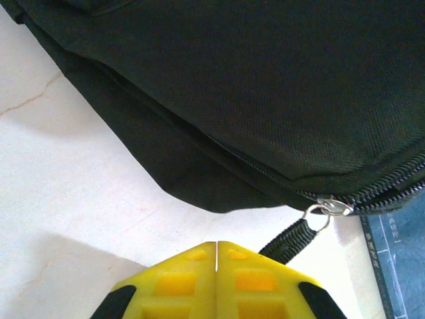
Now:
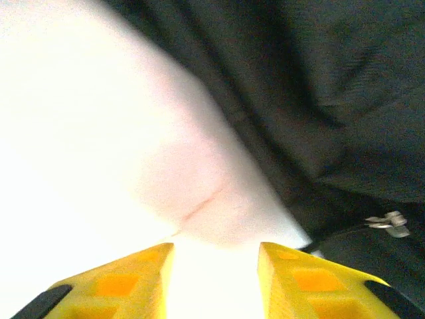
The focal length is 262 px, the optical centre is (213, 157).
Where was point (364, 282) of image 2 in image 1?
on the gripper
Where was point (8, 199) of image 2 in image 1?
out of view
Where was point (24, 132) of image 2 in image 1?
out of view
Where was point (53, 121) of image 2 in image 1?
out of view
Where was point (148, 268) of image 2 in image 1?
on the gripper
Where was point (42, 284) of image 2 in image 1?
out of view
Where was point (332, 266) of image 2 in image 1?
on the gripper
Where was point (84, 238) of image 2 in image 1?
out of view
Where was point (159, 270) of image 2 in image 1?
on the gripper
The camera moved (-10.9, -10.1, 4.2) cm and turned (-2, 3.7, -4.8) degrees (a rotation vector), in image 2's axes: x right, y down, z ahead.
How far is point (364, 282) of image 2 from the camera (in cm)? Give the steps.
In image 1: it moves with the camera, so can't triangulate
Depth by eye ≈ 6.3 cm
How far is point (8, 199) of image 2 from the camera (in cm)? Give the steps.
In image 1: out of view, so can't triangulate
Depth by eye ≈ 12.2 cm
